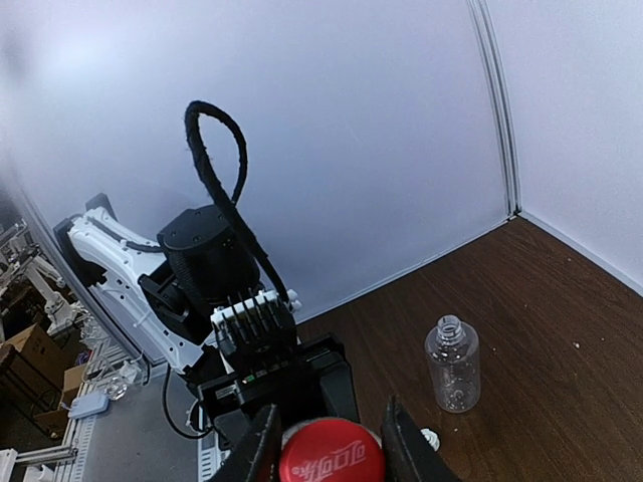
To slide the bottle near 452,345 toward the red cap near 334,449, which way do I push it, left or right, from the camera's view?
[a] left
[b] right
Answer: [a] left
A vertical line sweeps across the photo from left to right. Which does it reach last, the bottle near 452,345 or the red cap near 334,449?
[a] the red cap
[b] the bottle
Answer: [b] the bottle
